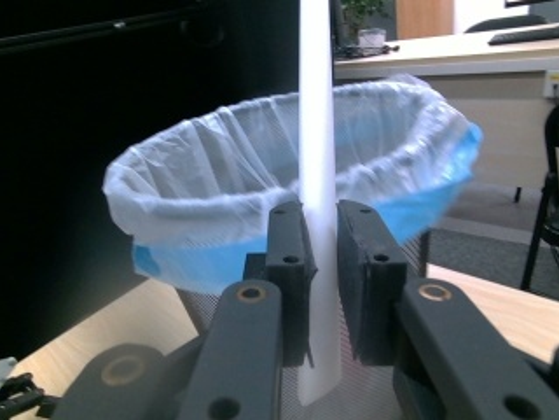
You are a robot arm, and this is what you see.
As far as I can tell, the surface at <175, 329> is 20 inches from the camera.
The z-distance from the camera to the surface at <507, 111> is 53 inches.
The surface at <175, 329> and the surface at <397, 91> sit about 16 inches from each other.
Of the surface at <152, 305> and the surface at <25, 97>, nearest the camera position is the surface at <152, 305>.
Measured from the camera, the surface at <44, 132> is 43 inches away.
The surface at <397, 91> appears at a camera distance of 12 inches.
